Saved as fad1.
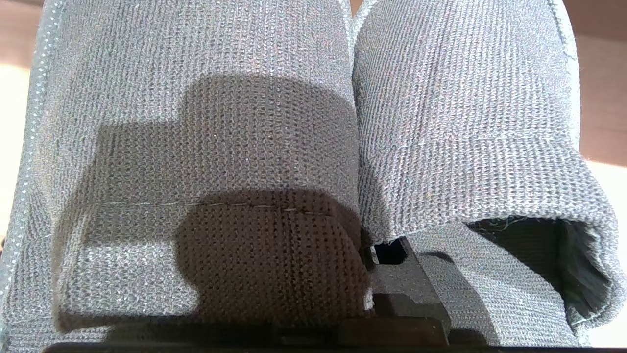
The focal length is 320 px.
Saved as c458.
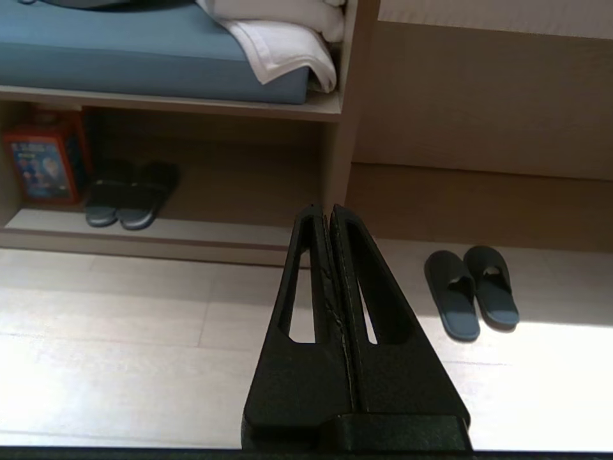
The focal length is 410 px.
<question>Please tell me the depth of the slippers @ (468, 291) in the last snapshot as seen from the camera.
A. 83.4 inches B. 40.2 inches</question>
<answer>B. 40.2 inches</answer>
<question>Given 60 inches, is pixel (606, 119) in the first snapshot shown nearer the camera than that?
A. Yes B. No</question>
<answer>A. Yes</answer>
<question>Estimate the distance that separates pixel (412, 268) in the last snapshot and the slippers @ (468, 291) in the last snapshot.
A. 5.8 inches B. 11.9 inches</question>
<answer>A. 5.8 inches</answer>
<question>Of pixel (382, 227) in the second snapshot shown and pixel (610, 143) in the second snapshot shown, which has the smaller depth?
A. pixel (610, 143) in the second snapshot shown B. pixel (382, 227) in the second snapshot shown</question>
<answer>B. pixel (382, 227) in the second snapshot shown</answer>
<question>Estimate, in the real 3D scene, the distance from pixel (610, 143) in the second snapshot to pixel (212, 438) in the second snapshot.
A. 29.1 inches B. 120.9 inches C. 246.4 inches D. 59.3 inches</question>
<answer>D. 59.3 inches</answer>
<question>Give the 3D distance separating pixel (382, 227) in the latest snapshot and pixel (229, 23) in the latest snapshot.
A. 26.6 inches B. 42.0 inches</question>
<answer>A. 26.6 inches</answer>
